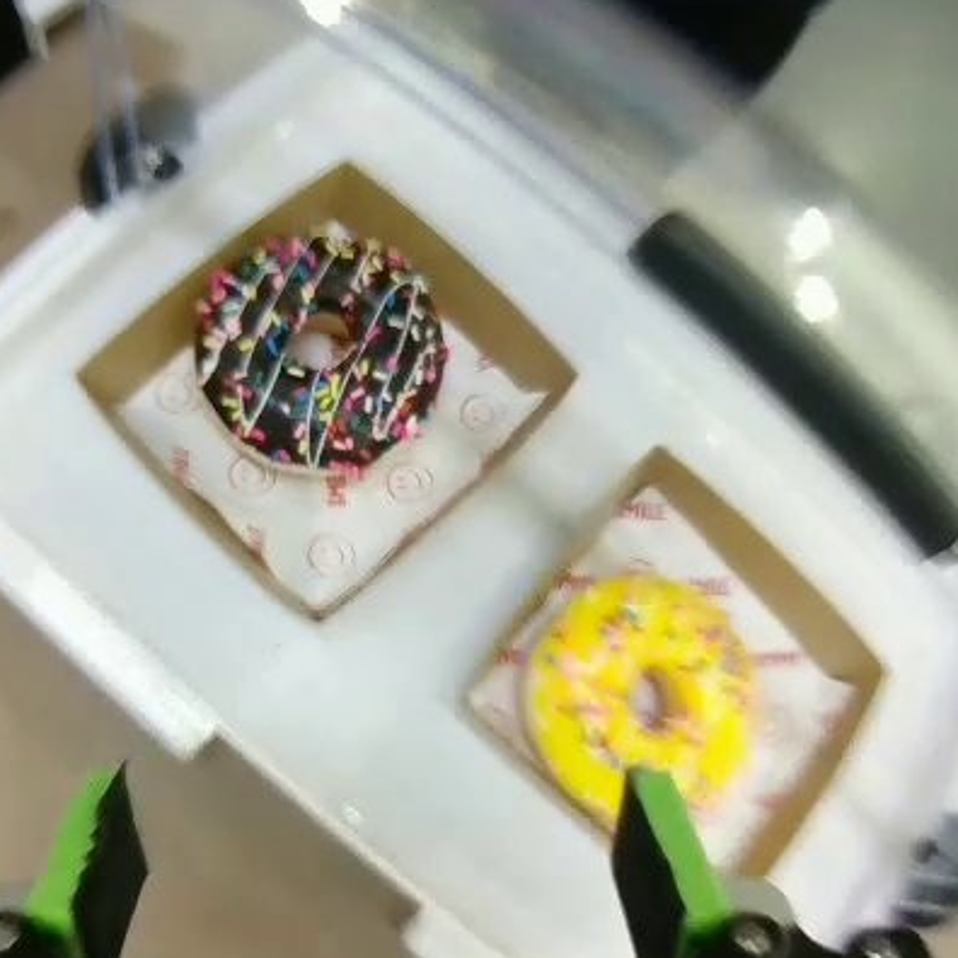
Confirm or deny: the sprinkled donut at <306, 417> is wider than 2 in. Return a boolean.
true
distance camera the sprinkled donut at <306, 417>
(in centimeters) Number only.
30.1
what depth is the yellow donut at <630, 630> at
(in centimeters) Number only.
30.0
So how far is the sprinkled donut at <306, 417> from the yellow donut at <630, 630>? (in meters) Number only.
0.136
